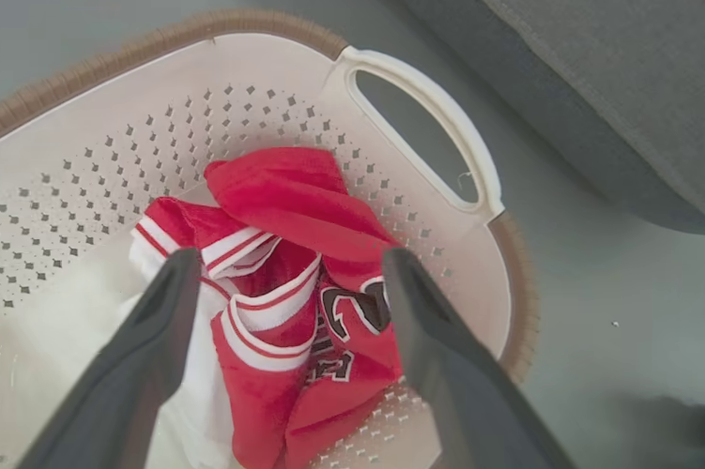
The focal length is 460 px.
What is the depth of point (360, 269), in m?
0.228
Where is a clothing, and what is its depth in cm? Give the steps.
Location: (295, 344)
Endpoints: (241, 157), (308, 460)
Span in pixels = sqrt((308 - 241)**2 + (460 - 157)**2) = 310 px
Actual span ~ 16.4 cm
Distance = focal length * actual span / span in pixels = 460 * 16.4 / 310 = 24.3 cm
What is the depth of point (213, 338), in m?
0.246
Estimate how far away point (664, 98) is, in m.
0.268
